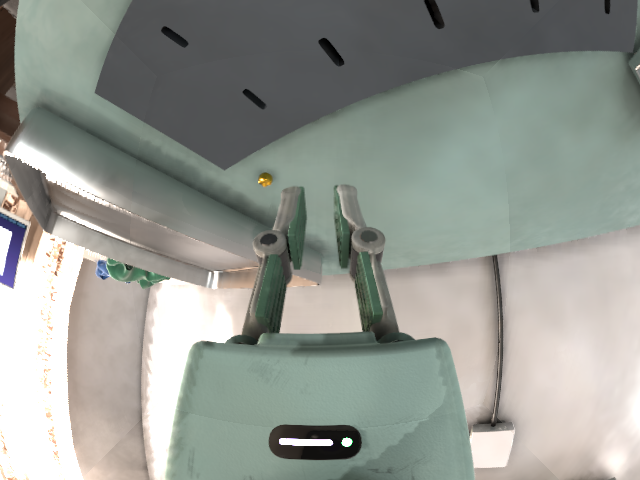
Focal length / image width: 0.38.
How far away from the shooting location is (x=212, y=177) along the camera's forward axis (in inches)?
7.83

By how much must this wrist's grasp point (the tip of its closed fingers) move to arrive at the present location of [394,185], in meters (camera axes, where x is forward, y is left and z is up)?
(0.061, -0.064, 0.034)

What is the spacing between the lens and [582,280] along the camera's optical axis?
0.246 meters

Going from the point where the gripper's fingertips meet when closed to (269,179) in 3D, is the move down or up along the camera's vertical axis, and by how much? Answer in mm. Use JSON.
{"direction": "up", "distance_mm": 37}

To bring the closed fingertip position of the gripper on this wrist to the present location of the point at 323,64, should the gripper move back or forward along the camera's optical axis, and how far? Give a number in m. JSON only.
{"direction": "back", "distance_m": 0.052}

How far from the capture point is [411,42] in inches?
2.67

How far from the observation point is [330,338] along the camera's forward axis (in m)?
0.061

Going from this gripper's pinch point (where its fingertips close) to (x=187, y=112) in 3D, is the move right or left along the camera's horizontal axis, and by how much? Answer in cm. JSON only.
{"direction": "left", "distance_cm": 7.3}

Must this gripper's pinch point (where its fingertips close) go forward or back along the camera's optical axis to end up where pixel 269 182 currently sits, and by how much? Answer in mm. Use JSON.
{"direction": "forward", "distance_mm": 56}

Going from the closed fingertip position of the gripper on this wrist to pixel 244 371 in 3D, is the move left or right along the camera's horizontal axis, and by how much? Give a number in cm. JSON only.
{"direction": "left", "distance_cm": 1.8}

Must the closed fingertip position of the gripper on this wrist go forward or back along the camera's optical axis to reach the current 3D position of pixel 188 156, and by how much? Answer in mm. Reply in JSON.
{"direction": "forward", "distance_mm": 34}

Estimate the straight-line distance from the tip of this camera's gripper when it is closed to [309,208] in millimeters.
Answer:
114

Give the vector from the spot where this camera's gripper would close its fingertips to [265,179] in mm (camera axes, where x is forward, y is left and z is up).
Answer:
(53, 44, 36)

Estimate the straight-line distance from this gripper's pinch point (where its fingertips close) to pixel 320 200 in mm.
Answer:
98

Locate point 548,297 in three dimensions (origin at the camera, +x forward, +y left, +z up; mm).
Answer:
(285, -408, -103)

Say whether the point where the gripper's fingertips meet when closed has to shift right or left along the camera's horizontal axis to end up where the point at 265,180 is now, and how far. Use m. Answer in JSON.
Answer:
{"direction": "left", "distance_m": 0.044}

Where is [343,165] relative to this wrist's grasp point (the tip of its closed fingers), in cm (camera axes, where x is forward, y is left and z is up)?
(4.2, -1.8, 4.4)
